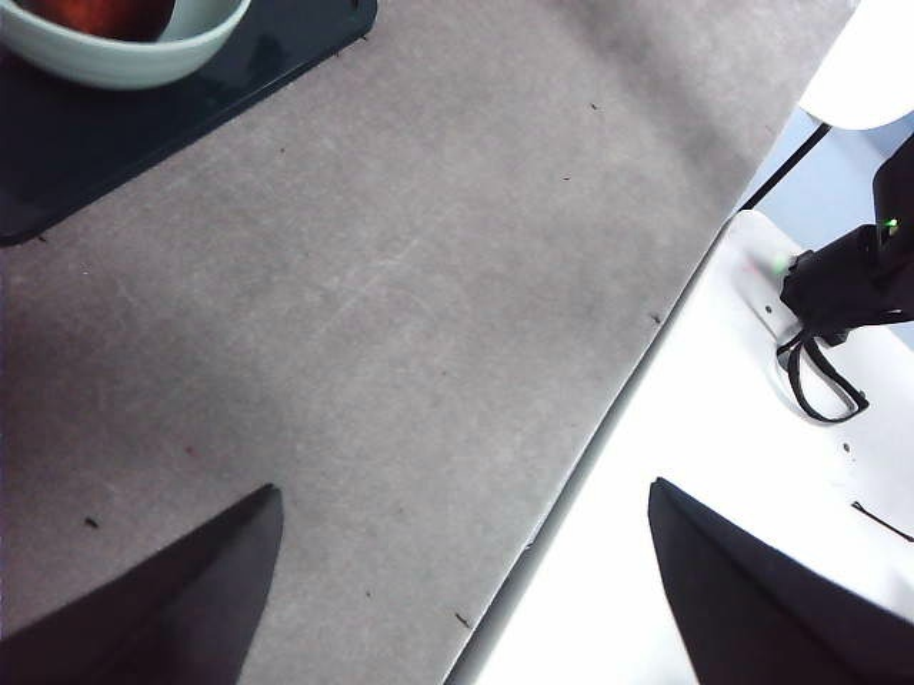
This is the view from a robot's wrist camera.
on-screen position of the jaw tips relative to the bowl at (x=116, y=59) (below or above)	below
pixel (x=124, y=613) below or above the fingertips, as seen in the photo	below
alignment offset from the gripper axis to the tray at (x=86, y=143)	left: 17cm, then up: 5cm
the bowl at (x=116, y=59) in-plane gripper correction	left: 14cm, then up: 9cm
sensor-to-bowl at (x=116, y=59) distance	25cm
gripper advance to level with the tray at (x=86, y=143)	20cm
